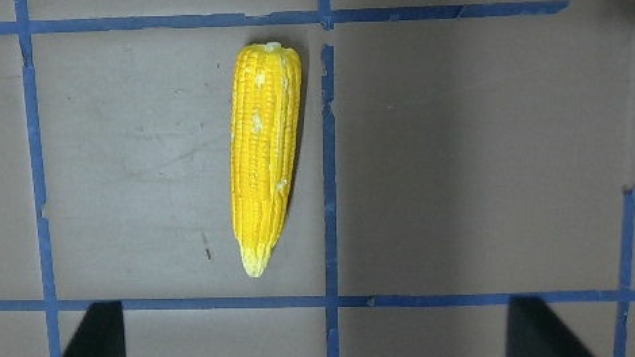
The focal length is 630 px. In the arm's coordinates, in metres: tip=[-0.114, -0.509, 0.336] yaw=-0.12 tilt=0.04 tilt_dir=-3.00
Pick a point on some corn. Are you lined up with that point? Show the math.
Corn: pixel (265, 103)
Spot straight below the gripper: (296, 117)
Error right in the picture: about -0.022 m
Error up in the picture: about 0.012 m
Picture right, in the arm's axes = (cos(yaw), sin(yaw)) = (cos(-0.12), sin(-0.12)) = (0.993, -0.120)
Picture up, in the arm's axes = (-sin(yaw), cos(yaw)) = (0.120, 0.993)
Move = error right * picture right + error up * picture up = -0.022 * (0.993, -0.120) + 0.012 * (0.120, 0.993) = (-0.020, 0.015) m
Target = tip + move = (-0.114, -0.509) + (-0.020, 0.015) = (-0.134, -0.494) m
Length of the move = sqrt((-0.020)^2 + 0.015^2) = 0.025 m
Lined up (within 0.02 m)? 0.025 >= 0.02, so no
